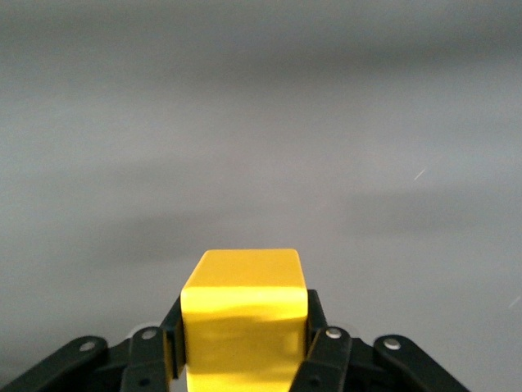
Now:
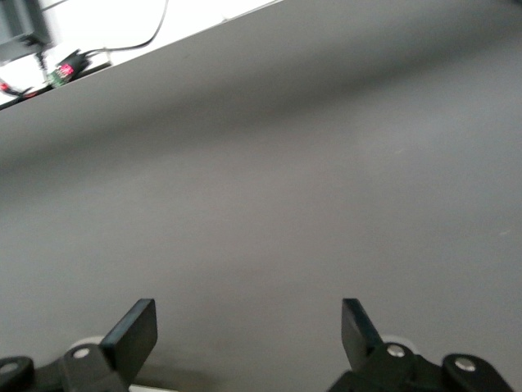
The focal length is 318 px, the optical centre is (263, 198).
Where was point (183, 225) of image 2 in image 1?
[85, 218]
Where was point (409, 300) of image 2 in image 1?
hidden
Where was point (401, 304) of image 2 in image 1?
hidden
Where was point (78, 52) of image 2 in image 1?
out of view
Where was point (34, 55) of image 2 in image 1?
out of view
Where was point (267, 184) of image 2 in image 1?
[224, 181]
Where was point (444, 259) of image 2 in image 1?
[439, 320]
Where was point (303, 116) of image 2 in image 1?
[301, 85]
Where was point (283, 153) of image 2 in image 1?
[257, 139]
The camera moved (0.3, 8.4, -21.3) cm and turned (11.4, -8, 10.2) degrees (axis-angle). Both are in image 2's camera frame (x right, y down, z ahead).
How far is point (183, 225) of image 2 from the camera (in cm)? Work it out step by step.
In image 1: (85, 218)
Lens distortion: small
Corrected for the turn = (85, 218) rotated by (-11.4, 8, -10.2) degrees = (145, 307)
Disparity in y = 307 - 225 = 82 px
Pixels from centre = 307 - 198 = 109 px
Depth = (focal length × move down - pixels from centre × move ahead) / disparity = (318 × 8.4 - 109 × (-21.3)) / 82 = (2671.2 - (-2321.7)) / 82 = 4992.9 / 82 = 60.9 cm
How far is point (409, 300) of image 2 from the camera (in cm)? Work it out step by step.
In image 1: hidden, so can't triangulate
Estimated depth ≈ 58.4 cm
